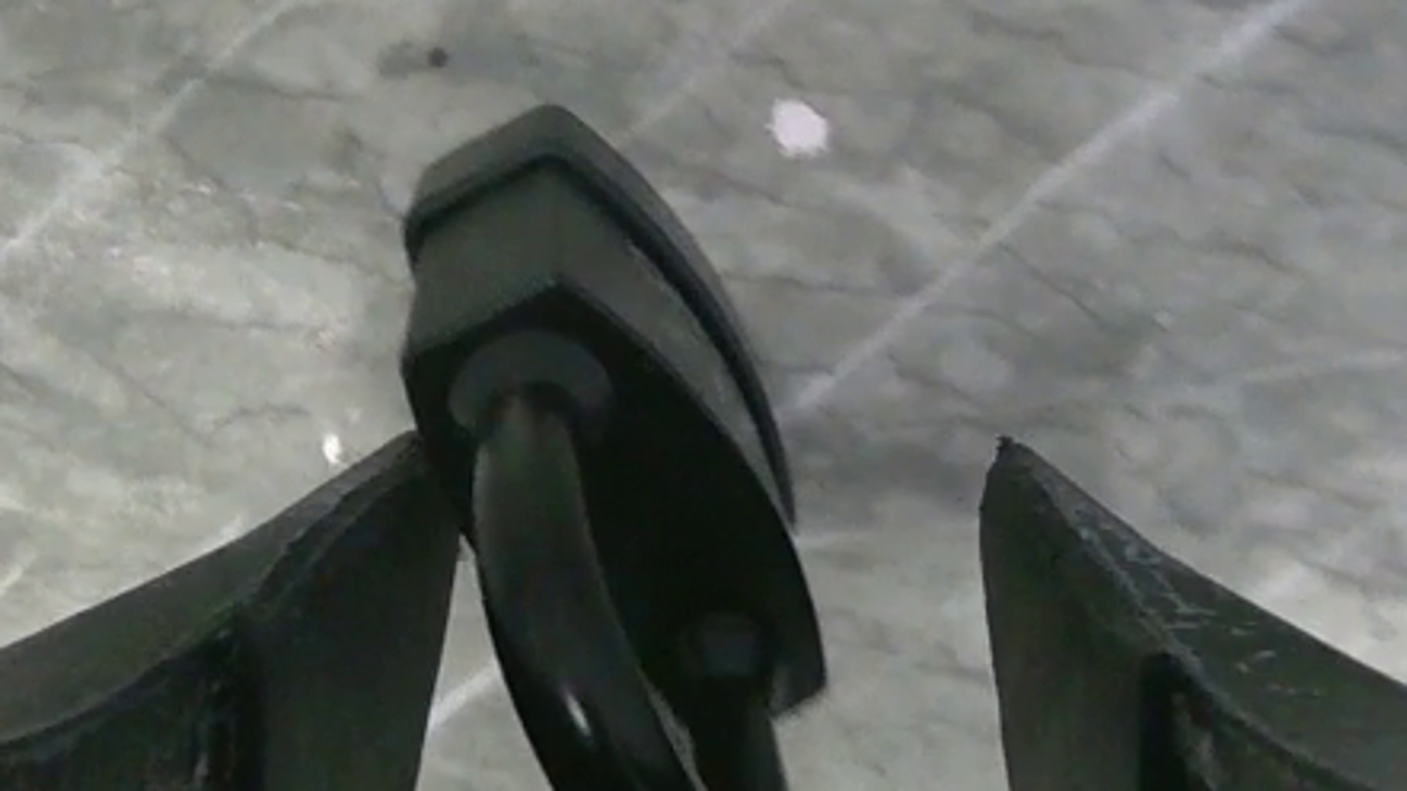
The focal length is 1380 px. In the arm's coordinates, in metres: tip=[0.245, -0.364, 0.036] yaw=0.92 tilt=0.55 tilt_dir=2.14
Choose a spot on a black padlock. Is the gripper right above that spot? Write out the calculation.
Black padlock: pixel (595, 419)
Where the gripper would land: (718, 463)
Error right in the picture ≈ -0.014 m
Error up in the picture ≈ 0.020 m
Picture right, in the arm's axes = (cos(yaw), sin(yaw)) = (cos(0.92), sin(0.92)) = (0.606, 0.796)
Picture up, in the arm's axes = (-sin(yaw), cos(yaw)) = (-0.796, 0.606)
Move = error right × picture right + error up × picture up = -0.014 × (0.606, 0.796) + 0.020 × (-0.796, 0.606) = (-0.024, 0.001) m
Goal = tip + move = (0.245, -0.364) + (-0.024, 0.001) = (0.221, -0.363) m
Length of the move = √((-0.024)² + 0.001²) = 0.024 m
Lined up (within 0.02 m)? 0.024 ≥ 0.02, so no
